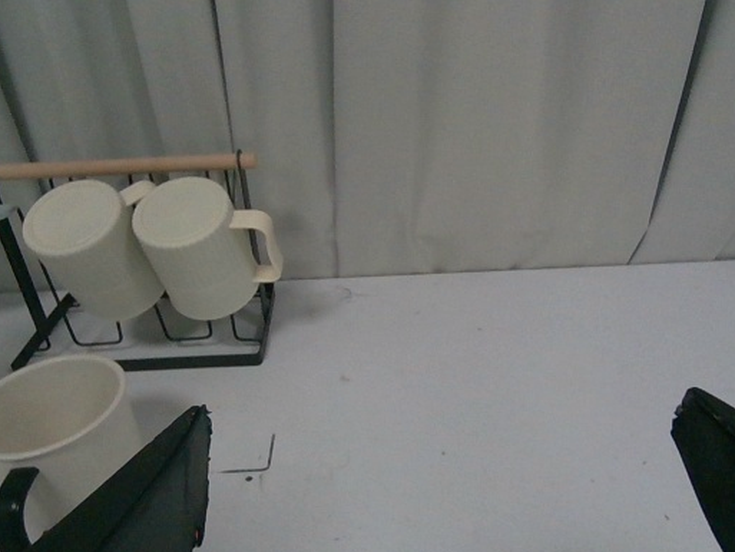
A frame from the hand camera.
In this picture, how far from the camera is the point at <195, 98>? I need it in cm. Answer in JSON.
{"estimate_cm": 52.0}
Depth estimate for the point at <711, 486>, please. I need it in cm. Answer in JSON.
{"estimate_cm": 8.9}
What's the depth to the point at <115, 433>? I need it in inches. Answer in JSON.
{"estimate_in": 14.1}
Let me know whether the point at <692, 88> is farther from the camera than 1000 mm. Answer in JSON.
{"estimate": false}
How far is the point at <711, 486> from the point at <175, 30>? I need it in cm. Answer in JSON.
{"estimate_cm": 51.1}
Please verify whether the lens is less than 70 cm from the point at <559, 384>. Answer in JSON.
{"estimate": true}
